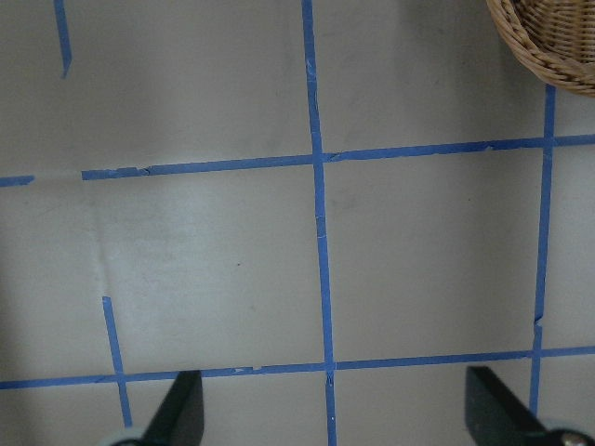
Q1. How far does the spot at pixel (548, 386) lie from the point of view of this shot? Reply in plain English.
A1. The spot at pixel (548, 386) lies at roughly 49.7 cm from the camera.

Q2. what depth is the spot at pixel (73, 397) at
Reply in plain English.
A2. From the viewpoint of this photo, the spot at pixel (73, 397) is 50.6 cm away.

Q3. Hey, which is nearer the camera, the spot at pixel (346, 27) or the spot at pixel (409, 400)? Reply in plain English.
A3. Of the spot at pixel (346, 27) and the spot at pixel (409, 400), the shallower in depth is the spot at pixel (346, 27).

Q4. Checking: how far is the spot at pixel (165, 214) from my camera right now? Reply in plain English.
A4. The range from the camera to the spot at pixel (165, 214) is 45.7 cm.

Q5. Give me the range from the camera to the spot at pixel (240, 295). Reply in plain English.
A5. The spot at pixel (240, 295) has a depth from the camera of 47.6 cm.

